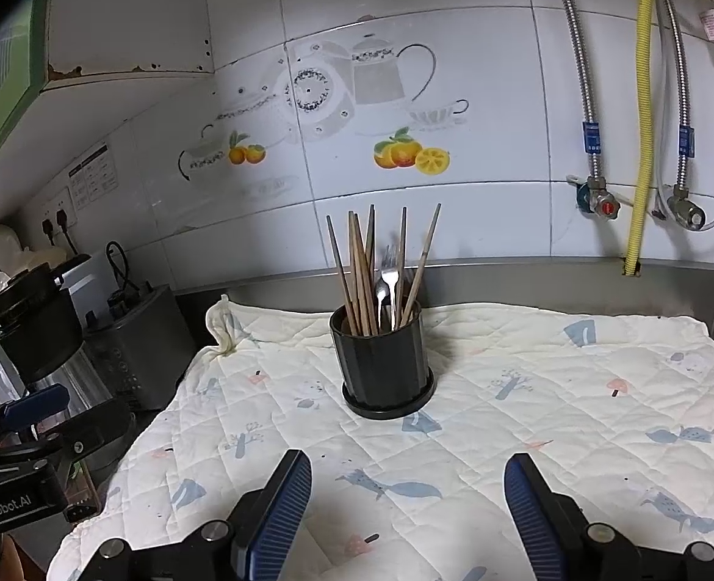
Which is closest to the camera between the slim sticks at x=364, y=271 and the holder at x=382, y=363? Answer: holder
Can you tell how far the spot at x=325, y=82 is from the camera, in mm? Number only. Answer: 461
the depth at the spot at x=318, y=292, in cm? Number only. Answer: 57.1
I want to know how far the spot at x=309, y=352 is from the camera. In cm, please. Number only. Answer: 57.4
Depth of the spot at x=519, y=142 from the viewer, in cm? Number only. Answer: 42.9
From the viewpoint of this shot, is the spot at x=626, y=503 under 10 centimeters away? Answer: No
